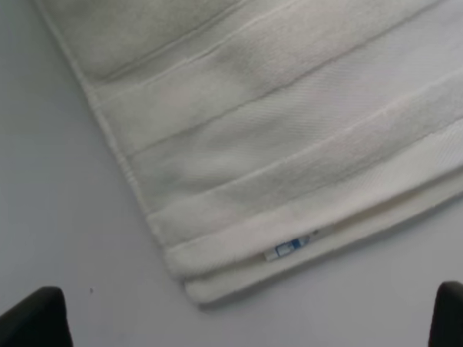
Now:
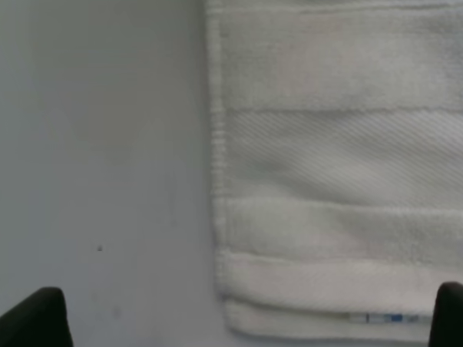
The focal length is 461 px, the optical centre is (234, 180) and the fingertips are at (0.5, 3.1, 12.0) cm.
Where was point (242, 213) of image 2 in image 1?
[165, 217]
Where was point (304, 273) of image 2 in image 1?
[220, 239]
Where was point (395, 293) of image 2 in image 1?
[284, 226]
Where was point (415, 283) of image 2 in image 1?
[293, 215]
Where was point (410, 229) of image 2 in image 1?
[272, 180]
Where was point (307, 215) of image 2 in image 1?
[206, 201]
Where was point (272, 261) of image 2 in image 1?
[197, 241]
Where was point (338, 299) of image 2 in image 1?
[250, 246]
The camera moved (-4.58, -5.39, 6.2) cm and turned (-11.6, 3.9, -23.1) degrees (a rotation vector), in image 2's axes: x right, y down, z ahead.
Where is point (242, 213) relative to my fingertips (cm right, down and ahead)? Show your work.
Same point in image 1: (165, 217)
Lens distortion: small
Corrected for the turn = (165, 217) rotated by (11.6, -3.9, 23.1) degrees = (142, 88)
Shift in y = 88 − 213 = -125 px
Pixels from centre = 88 − 180 = -92 px
Depth = (focal length × move down − pixels from centre × move ahead) ÷ shift = (461 × (-5.39) − (-92) × 6.2) ÷ (-125) = (-2484.79 − (-570.4)) ÷ (-125) = -1914.39 ÷ (-125) = 15.3 cm
Right of the camera = (x − centre x) × depth ÷ focal length = (242 − 234) × 15.3 ÷ 461 = 0.3 cm
Down from the camera = (y − centre y) × depth ÷ focal length = (213 − 180) × 15.3 ÷ 461 = 1.1 cm
From the fingertips = (right, down, depth) − fingertips = (0.3, 1.1, 15.3) − (0.5, 3.1, 12.0) = (-0.2, -2.0, 3.3) cm
Would closing now pinch that exact spot? no
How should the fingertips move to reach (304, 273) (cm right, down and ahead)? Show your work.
Same point in image 1: (220, 239)
Lens distortion: small
Corrected for the turn = (220, 239) rotated by (11.6, -3.9, 23.1) degrees = (186, 131)
Shift in y = 131 − 273 = -142 px
Pixels from centre = 131 − 180 = -49 px
Depth = (focal length × move down − pixels from centre × move ahead) ÷ shift = (461 × (-5.39) − (-49) × 6.2) ÷ (-142) = (-2484.79 − (-303.8)) ÷ (-142) = -2180.99 ÷ (-142) = 15.4 cm
Right of the camera = (x − centre x) × depth ÷ focal length = (304 − 234) × 15.4 ÷ 461 = 2.3 cm
Down from the camera = (y − centre y) × depth ÷ focal length = (273 − 180) × 15.4 ÷ 461 = 3.1 cm
From the fingertips = (right, down, depth) − fingertips = (2.3, 3.1, 15.4) − (0.5, 3.1, 12.0) = (1.8, 0.0, 3.4) cm
Would closing now pinch that exact spot? no
